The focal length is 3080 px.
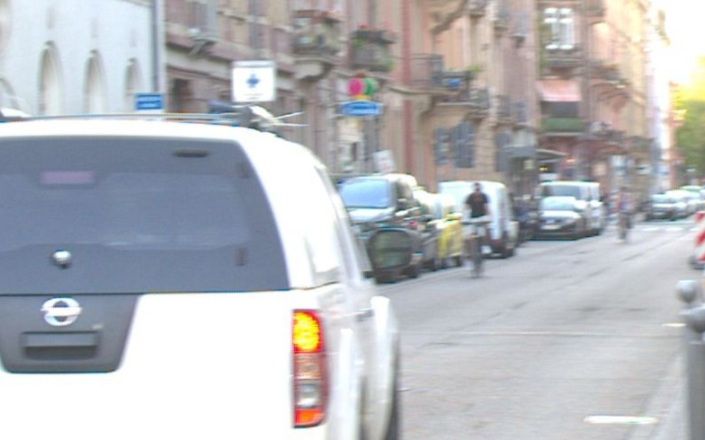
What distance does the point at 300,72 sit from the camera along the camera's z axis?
196 ft

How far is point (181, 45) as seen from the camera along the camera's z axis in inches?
2071

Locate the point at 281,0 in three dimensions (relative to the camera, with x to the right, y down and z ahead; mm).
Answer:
(-1442, -4446, 62843)

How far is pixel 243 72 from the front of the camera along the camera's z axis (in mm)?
58429

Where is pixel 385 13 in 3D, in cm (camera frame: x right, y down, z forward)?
(84, -527, 7904)

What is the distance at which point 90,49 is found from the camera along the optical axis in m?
46.0

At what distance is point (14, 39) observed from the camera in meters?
42.4

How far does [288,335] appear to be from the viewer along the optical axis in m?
9.70

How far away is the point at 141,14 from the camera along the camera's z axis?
4969 centimetres

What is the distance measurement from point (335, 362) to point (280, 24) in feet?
174

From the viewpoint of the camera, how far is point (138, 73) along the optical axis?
49485 mm

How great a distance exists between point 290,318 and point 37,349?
0.81m

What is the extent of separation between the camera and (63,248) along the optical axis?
11.3m

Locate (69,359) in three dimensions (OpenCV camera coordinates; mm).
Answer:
(-890, 437, 9710)
